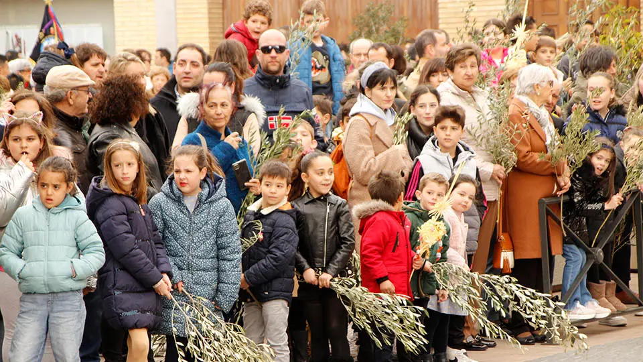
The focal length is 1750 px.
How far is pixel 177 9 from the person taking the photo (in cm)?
3685

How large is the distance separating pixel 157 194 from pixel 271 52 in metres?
3.21

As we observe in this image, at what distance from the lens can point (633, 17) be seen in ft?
63.6

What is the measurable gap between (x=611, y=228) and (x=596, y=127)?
1497 mm

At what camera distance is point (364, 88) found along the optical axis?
13657 mm

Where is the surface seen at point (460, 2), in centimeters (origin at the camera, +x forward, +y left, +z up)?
(3257, -258, 331)

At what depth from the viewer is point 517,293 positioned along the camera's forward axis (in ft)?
40.6

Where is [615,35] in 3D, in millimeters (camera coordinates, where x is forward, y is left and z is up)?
(20949, -3516, 1740)

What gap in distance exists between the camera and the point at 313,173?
39.5 feet

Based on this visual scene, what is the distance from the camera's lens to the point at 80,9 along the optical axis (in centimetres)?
4014

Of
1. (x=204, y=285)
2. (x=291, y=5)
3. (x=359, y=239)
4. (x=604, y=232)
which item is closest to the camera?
(x=204, y=285)

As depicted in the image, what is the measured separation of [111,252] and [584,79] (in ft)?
29.6

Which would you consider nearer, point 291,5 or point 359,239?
point 359,239

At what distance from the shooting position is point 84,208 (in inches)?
409

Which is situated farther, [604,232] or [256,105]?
[604,232]

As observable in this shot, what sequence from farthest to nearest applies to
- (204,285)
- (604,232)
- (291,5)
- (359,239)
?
(291,5) > (604,232) > (359,239) > (204,285)

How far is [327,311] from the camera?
12.2m

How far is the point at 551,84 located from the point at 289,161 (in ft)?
10.0

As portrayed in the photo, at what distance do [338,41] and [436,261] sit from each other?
24250 millimetres

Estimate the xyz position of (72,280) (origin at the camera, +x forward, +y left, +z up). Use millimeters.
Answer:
(10092, 1436, -572)

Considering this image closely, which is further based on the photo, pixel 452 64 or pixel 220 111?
pixel 452 64

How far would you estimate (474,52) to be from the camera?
14.4 meters

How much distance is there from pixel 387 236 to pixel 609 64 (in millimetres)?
6933
